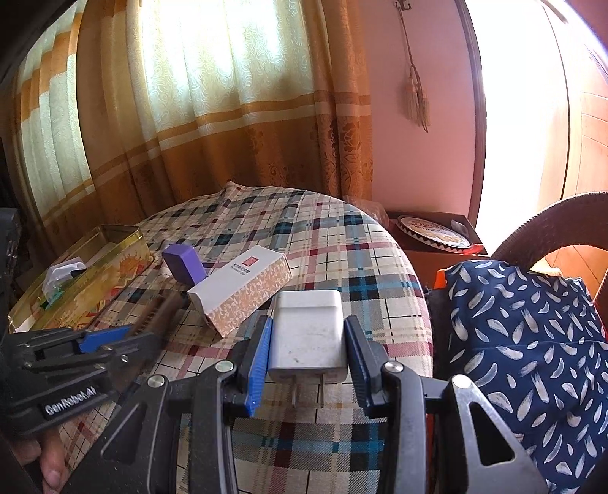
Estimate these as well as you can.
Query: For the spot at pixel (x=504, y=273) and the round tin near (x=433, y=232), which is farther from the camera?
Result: The round tin near (x=433, y=232).
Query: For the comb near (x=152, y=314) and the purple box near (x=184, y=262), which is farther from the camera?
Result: The purple box.
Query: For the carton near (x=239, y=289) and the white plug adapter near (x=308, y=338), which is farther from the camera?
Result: The carton.
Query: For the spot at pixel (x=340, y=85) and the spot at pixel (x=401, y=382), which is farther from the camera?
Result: The spot at pixel (x=340, y=85).
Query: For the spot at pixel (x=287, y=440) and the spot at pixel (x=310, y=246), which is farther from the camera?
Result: The spot at pixel (x=310, y=246).
